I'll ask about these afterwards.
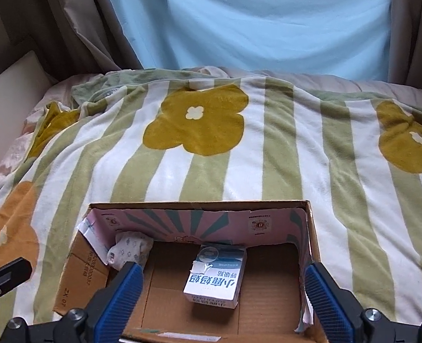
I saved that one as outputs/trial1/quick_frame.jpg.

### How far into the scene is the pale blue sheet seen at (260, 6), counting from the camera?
70.1 centimeters

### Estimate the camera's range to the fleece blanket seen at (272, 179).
40.5 centimeters

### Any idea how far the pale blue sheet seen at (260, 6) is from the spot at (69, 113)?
74.3 centimeters

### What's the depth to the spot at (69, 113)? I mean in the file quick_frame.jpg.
62.7 centimeters

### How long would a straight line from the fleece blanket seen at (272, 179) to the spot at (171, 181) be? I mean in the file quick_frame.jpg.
18.0 centimeters

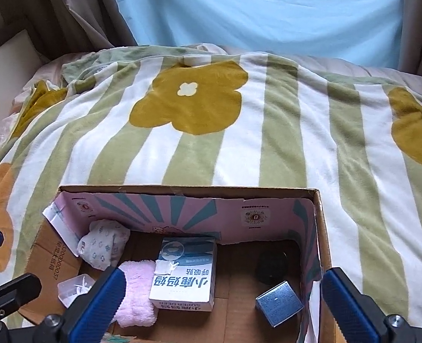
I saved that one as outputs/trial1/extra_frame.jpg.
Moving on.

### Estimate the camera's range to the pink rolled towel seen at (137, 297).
21.9 centimeters

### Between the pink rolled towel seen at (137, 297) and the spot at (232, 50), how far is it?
64.9 centimeters

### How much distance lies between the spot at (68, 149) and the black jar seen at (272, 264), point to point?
40.4 centimeters

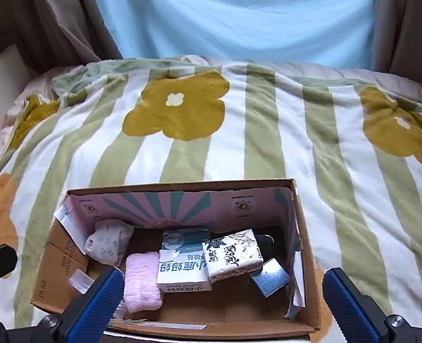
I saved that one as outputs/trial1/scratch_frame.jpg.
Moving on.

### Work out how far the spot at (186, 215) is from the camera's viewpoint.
30.6 centimeters

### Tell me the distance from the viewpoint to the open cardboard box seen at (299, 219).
22.0 centimeters

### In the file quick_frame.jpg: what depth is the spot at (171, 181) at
42.3 centimeters

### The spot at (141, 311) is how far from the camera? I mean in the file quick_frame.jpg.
28.6 centimeters

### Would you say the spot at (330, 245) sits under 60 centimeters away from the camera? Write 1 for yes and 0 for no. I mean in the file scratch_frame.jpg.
1

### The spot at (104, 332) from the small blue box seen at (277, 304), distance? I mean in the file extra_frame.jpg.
16.9 centimeters

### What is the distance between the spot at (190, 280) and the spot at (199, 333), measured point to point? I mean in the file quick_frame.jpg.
7.5 centimeters

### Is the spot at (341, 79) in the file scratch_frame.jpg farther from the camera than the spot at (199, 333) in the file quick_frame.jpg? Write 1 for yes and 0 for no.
1

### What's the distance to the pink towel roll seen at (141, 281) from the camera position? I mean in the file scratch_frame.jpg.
25.9 centimeters

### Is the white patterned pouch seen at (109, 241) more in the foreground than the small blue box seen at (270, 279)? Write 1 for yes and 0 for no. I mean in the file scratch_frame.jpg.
0

